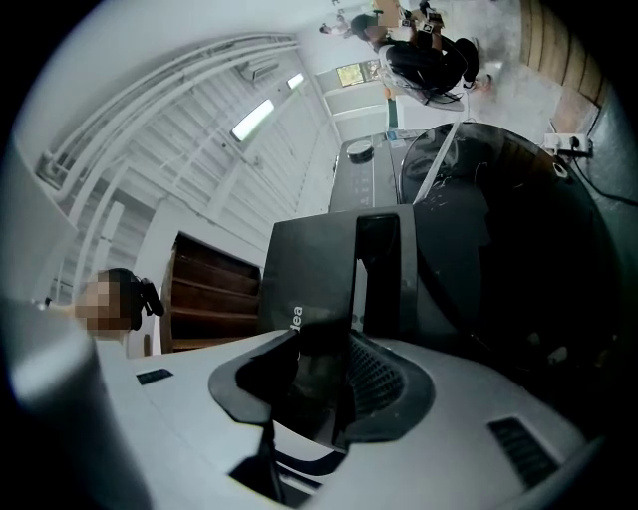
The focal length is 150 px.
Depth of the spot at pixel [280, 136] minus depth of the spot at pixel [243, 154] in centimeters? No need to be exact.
92 centimetres
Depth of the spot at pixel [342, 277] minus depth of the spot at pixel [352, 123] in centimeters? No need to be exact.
-433 centimetres
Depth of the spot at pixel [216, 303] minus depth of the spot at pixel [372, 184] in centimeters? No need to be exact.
107 centimetres
